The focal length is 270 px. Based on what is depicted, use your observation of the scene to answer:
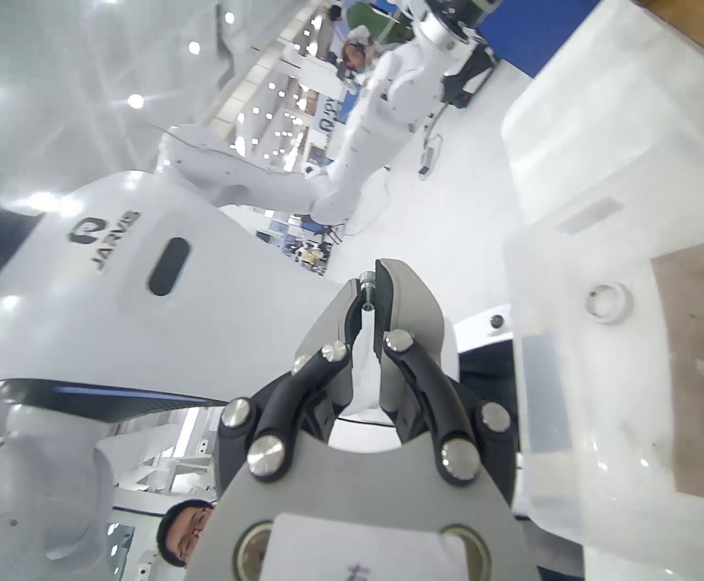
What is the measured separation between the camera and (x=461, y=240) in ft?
6.398

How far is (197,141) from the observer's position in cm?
40.7

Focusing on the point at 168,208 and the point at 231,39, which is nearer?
the point at 168,208

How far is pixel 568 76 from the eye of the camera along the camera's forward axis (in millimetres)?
416

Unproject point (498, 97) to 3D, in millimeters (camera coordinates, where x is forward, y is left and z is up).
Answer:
(2021, -1088, 1437)

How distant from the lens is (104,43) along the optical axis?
2.655 metres

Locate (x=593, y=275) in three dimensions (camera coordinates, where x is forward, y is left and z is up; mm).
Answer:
(313, -284, 5)

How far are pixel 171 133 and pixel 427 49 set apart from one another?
39.4cm

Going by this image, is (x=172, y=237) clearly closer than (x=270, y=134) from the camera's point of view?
Yes

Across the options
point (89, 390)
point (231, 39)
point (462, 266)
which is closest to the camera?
point (89, 390)

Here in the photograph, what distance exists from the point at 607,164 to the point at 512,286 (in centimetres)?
20.9

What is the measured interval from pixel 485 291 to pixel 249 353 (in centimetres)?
157.6

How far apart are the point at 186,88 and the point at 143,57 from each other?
0.908 m

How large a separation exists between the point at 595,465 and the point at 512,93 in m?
2.424

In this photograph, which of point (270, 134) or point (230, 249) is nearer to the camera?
point (230, 249)

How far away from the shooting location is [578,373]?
300mm

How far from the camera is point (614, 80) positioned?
34.1 cm

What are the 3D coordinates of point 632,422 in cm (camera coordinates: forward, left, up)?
(23.9, -26.5, -14.0)

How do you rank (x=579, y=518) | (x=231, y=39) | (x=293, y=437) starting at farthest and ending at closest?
(x=231, y=39) → (x=579, y=518) → (x=293, y=437)

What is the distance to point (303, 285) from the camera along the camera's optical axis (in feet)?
1.315

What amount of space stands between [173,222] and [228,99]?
5658mm

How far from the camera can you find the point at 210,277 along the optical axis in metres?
0.301

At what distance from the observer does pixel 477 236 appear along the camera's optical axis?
5.921 feet
